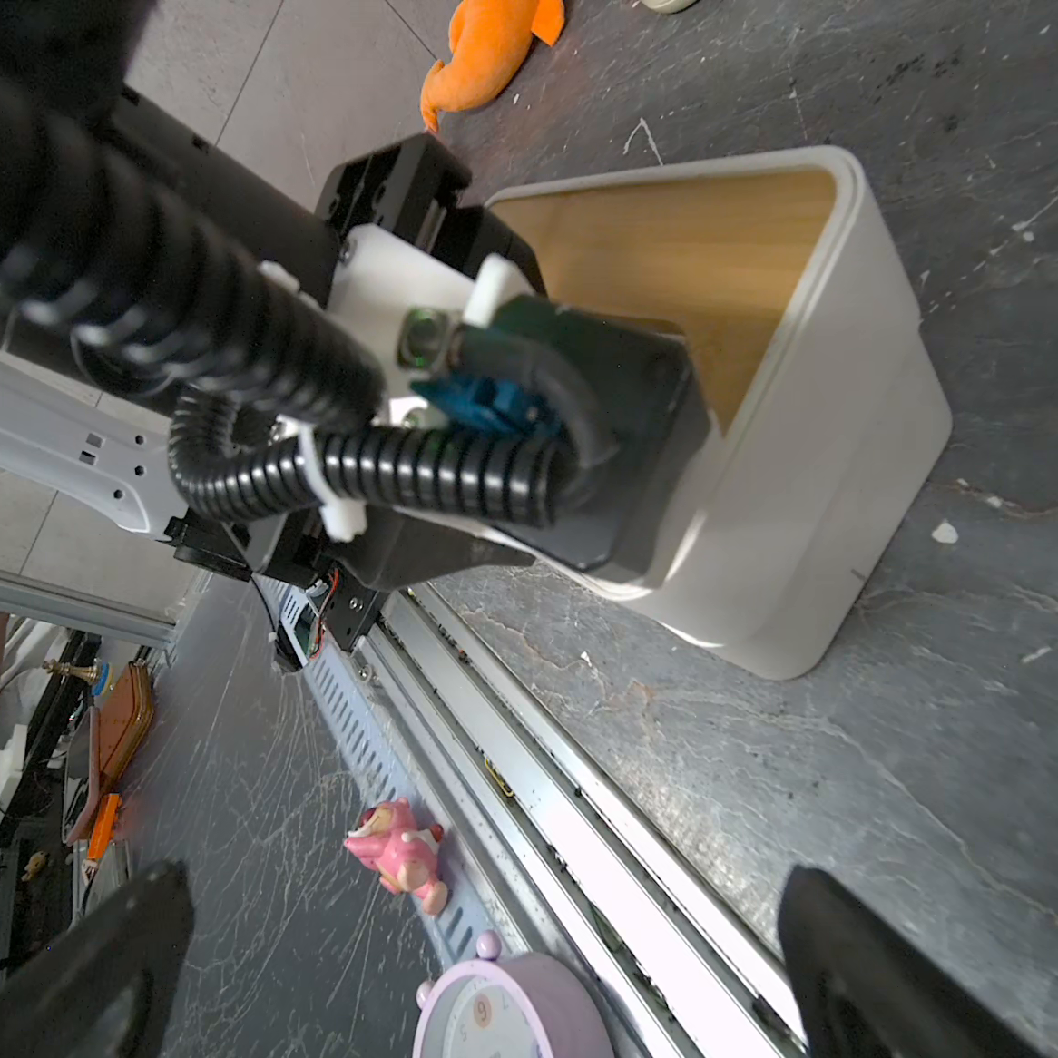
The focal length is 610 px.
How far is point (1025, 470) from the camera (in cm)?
20.5
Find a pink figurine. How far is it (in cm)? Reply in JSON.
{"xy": [397, 854], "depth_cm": 31.5}
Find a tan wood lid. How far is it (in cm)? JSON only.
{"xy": [680, 251], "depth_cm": 18.6}
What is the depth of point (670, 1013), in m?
0.235
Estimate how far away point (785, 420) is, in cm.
16.2
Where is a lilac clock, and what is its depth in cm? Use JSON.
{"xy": [501, 1028], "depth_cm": 24.7}
